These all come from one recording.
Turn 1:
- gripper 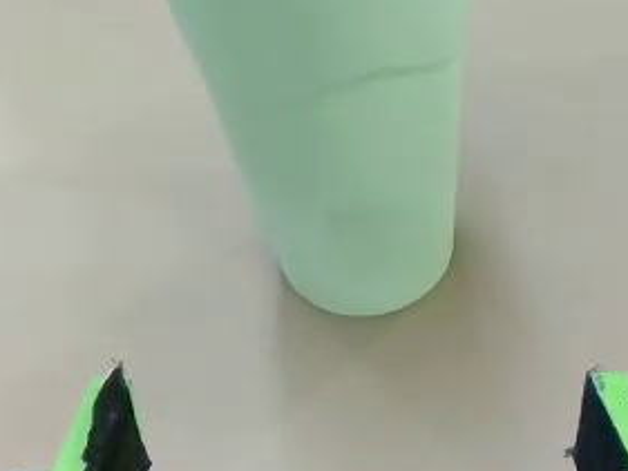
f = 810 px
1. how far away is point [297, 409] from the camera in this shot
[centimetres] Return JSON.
{"answer_cm": 27.0}
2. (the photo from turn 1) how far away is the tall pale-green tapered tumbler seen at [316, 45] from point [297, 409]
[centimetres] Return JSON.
{"answer_cm": 13.3}
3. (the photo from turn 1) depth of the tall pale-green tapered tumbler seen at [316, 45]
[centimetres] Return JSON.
{"answer_cm": 18.7}
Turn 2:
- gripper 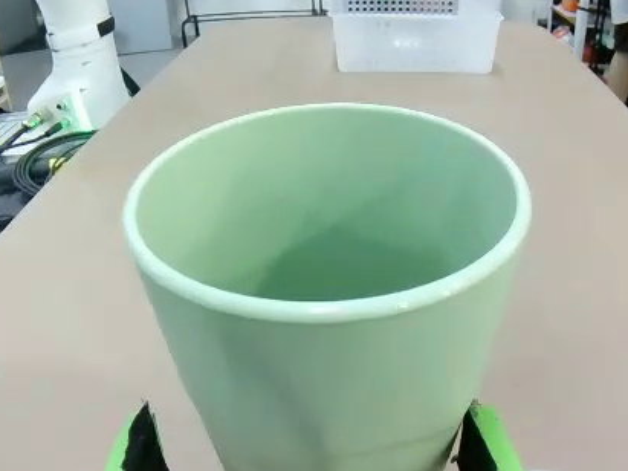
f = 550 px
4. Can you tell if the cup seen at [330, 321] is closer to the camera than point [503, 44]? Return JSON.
{"answer": true}
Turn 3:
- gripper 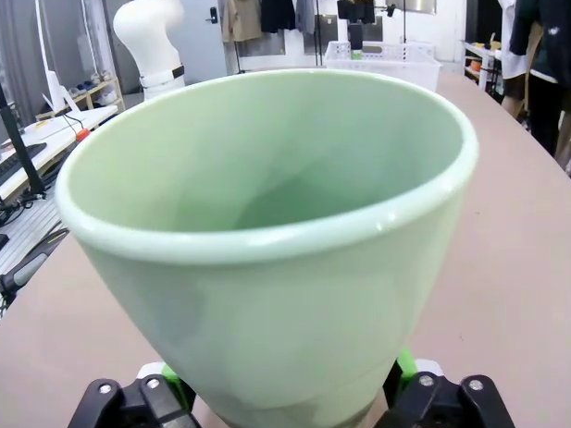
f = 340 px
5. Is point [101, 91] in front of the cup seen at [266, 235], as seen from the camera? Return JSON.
{"answer": false}
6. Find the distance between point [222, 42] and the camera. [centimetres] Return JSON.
{"answer_cm": 338.1}
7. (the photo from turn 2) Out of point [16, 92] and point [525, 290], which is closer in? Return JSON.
{"answer": "point [525, 290]"}
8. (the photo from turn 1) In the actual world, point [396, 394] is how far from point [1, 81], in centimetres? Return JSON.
{"answer_cm": 28.4}
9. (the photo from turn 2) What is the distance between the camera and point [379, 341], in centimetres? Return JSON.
{"answer_cm": 8.4}
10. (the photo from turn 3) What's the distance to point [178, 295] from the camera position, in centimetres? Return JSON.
{"answer_cm": 4.9}
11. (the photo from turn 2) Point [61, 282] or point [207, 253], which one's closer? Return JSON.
{"answer": "point [207, 253]"}
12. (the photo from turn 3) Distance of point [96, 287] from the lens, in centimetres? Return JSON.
{"answer_cm": 24.8}
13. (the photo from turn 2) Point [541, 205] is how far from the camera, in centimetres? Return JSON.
{"answer_cm": 40.2}
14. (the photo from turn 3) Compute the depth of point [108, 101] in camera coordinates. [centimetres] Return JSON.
{"answer_cm": 280.9}
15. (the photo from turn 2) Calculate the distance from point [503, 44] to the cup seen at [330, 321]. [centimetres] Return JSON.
{"answer_cm": 80.8}
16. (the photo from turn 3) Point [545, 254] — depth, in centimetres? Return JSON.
{"answer_cm": 23.2}
